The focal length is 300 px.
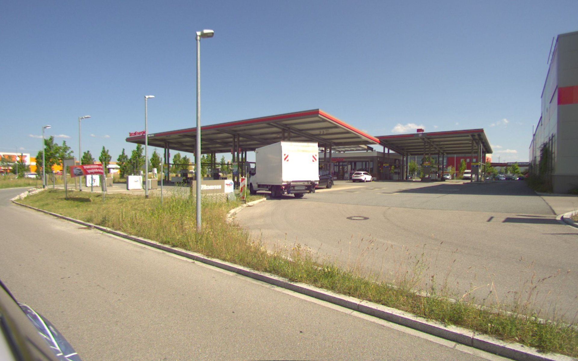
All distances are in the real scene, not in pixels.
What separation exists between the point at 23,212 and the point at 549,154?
35.7m

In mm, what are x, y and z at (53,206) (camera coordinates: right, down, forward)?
(-13593, 1543, 17658)

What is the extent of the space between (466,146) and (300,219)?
4548cm

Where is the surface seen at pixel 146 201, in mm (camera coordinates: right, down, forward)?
(-6691, 1033, 14508)

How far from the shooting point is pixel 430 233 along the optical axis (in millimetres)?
7805

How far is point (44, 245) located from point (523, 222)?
13.0 meters

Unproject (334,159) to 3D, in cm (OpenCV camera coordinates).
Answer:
(847, -325, 5081)

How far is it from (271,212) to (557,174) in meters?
17.5

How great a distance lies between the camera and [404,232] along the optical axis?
826 cm

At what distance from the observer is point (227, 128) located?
2945cm

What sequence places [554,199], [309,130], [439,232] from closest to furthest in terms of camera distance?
[439,232]
[554,199]
[309,130]

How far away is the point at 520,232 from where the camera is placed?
7.65 meters

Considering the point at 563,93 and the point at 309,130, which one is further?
the point at 309,130

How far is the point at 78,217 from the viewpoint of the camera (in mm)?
12432

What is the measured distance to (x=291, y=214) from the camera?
39.4 feet

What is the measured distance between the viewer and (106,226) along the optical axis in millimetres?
9659

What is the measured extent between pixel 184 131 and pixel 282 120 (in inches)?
554

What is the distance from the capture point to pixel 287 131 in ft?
96.1

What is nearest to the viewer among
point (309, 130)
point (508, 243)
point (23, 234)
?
point (508, 243)

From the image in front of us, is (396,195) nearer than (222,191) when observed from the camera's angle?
No

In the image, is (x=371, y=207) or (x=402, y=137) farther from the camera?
(x=402, y=137)

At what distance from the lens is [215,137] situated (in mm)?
36491

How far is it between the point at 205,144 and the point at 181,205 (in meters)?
34.4
